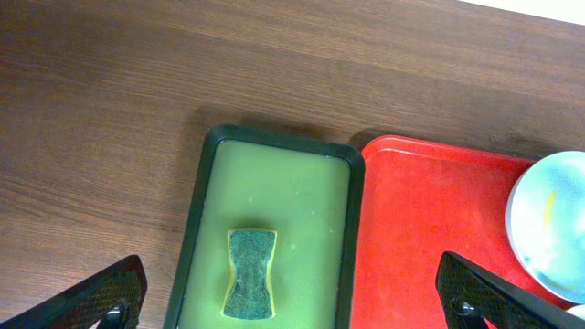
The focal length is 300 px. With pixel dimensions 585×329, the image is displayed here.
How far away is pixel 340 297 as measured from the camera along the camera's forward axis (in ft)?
1.112

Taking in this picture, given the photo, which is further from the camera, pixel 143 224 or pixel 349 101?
pixel 349 101

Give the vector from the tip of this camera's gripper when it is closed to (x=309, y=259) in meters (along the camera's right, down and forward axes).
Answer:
(0.020, 0.077, 0.256)

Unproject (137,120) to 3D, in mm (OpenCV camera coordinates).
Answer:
(-198, -58, 377)

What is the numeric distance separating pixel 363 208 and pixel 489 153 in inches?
7.59

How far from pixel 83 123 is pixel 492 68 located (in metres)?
0.581

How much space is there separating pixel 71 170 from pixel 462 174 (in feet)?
1.638

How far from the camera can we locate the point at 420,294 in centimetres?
35.7

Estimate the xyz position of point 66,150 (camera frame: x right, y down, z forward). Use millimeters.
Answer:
(-277, -18, 359)

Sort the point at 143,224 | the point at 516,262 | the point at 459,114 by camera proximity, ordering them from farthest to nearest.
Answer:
the point at 459,114, the point at 516,262, the point at 143,224

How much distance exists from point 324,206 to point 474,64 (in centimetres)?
32.5

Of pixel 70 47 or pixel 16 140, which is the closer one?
pixel 16 140

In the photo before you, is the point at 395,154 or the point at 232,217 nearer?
the point at 232,217

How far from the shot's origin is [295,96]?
15.98 inches

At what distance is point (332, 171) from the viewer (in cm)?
37.9

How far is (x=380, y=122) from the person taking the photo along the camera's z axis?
0.409 metres

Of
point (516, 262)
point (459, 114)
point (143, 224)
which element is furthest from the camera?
point (459, 114)

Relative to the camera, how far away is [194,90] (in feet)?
1.293

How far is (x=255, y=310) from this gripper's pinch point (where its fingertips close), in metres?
0.252

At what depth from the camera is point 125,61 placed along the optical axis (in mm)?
394

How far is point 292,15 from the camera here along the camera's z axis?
0.436 m

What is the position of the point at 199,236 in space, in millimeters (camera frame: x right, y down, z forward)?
(-108, 82, 344)

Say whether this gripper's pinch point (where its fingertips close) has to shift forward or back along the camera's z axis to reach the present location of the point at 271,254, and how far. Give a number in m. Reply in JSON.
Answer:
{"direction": "forward", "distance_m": 0.235}

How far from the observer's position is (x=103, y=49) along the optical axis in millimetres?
395

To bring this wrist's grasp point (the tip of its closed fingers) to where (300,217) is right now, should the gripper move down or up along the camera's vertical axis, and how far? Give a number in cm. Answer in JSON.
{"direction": "down", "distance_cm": 3.0}

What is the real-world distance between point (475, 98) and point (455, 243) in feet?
0.709

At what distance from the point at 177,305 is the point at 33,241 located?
182 mm
